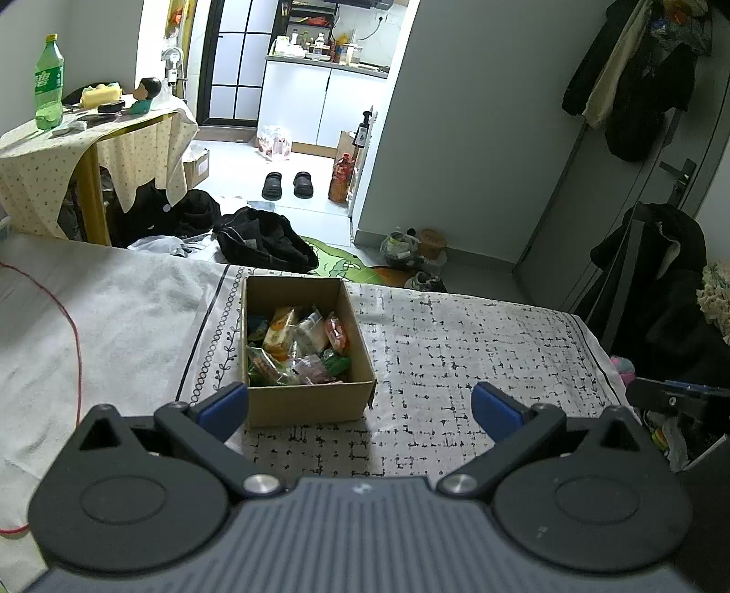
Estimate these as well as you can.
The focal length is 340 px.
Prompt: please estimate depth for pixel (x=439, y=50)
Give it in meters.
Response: 1.02 meters

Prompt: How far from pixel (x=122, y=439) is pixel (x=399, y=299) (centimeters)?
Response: 60 centimeters

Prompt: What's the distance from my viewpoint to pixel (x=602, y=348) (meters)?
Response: 0.62 meters

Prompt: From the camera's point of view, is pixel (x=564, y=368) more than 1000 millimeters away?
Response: no

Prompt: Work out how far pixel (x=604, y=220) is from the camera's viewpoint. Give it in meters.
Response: 1.10 meters

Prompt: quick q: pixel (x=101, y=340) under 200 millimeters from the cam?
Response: no

